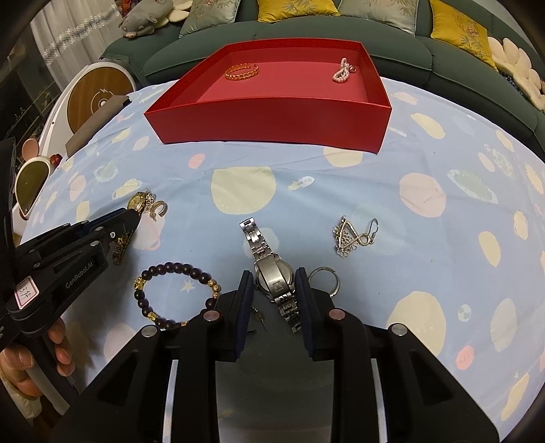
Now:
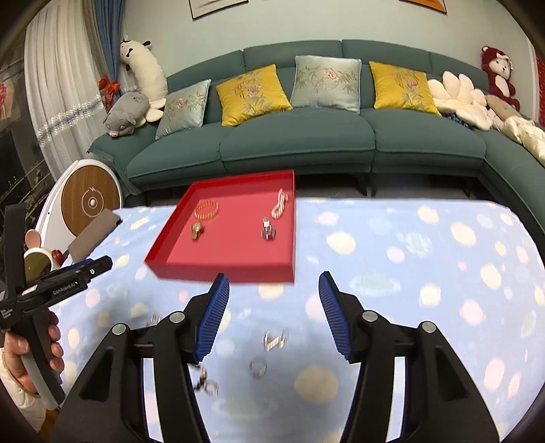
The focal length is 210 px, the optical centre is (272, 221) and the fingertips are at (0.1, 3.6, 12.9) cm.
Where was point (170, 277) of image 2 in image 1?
[182, 141]
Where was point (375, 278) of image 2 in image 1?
[473, 180]
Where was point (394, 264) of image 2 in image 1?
[488, 172]
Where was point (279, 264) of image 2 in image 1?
[369, 106]
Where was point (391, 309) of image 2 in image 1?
[493, 224]
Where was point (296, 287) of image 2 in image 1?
[381, 158]
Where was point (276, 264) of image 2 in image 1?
[364, 106]
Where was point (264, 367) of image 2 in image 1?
[334, 284]
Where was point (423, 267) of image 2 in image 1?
[512, 191]
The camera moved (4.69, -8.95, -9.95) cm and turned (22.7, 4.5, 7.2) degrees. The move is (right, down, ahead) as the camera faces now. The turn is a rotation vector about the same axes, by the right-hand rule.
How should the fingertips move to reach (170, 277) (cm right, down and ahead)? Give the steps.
In image 1: (182, 141)
Lens distortion: too large to triangulate
Depth ≈ 31.3 cm
Right of the camera ≈ -17.1 cm
Down from the camera ≈ 9.5 cm
From the fingertips = (right, down, depth) − fingertips = (-17.1, 9.5, 31.3) − (0.1, 3.6, 12.9) = (-17.2, 5.9, 18.4) cm
Would closing now pinch that exact spot? no
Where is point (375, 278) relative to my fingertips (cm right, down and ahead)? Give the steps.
In image 1: (473, 180)
Lens distortion: too large to triangulate
Depth ≈ 26.3 cm
Right of the camera ≈ 14.5 cm
Down from the camera ≈ 8.1 cm
From the fingertips = (right, down, depth) − fingertips = (14.5, 8.1, 26.3) − (0.1, 3.6, 12.9) = (14.4, 4.5, 13.4) cm
Would closing now pinch that exact spot? no
